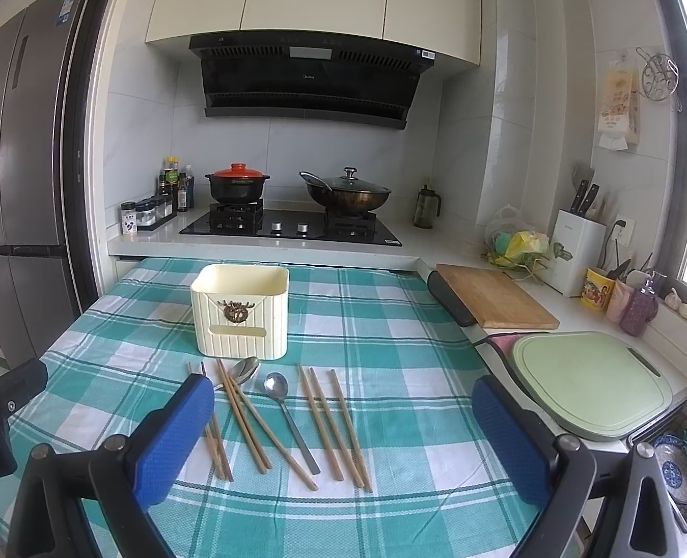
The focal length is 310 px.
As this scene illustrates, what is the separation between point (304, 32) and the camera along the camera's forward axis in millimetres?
821

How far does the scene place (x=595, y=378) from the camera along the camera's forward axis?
1.303ft

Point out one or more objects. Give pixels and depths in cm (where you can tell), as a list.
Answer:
- range hood (307, 79): 106.0 cm
- worktop (399, 517): 27.2 cm
- fridge sticker (67, 7)

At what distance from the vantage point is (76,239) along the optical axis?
0.73 metres

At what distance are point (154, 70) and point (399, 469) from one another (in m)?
1.46

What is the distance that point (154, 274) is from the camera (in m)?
0.77

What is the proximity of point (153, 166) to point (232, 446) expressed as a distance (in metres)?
1.22

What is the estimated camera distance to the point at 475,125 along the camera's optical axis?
990 mm

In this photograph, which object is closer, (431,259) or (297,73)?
(431,259)

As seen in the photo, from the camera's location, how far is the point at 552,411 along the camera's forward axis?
1.109 ft

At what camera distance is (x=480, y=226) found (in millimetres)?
1027

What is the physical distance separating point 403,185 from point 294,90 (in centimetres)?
67.1

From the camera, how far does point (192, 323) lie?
58.9 cm

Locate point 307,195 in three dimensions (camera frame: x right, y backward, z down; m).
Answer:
(-0.168, -1.415, -0.387)

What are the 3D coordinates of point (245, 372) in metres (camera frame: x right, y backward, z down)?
(-0.153, -0.457, 0.146)

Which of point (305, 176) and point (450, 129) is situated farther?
point (450, 129)

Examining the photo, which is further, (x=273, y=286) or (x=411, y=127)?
(x=411, y=127)

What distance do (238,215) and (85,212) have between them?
0.56 m
